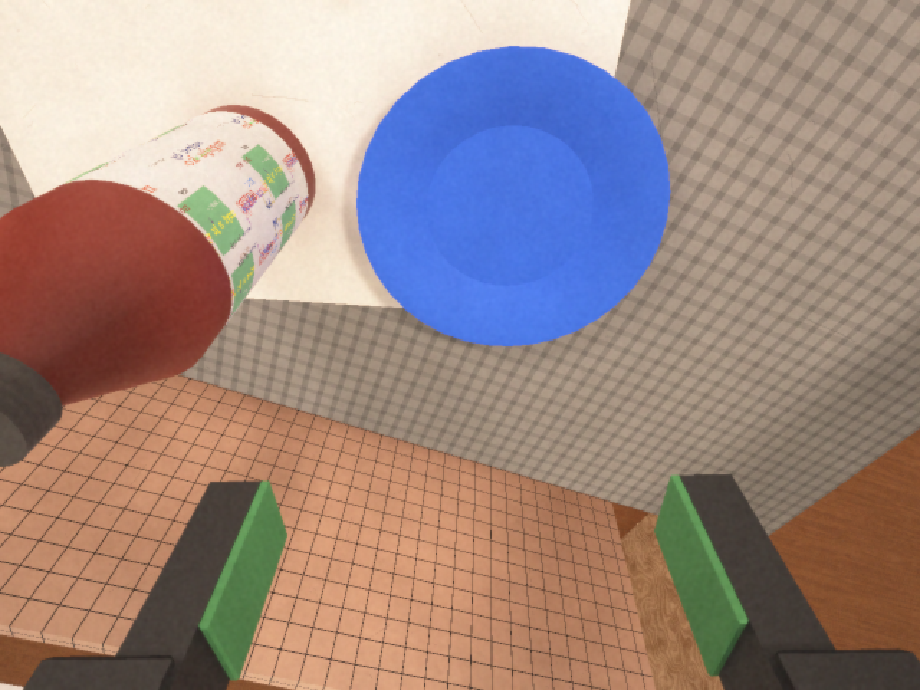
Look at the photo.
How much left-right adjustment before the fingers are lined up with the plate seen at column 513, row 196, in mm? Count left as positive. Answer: -26
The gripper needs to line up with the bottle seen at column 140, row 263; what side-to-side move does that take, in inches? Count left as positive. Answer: 3.8
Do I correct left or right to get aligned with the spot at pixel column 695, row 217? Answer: right
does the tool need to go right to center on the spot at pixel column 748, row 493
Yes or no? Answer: Yes
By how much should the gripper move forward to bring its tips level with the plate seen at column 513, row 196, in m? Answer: 0.184
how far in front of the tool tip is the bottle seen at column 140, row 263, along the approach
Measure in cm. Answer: 5.4
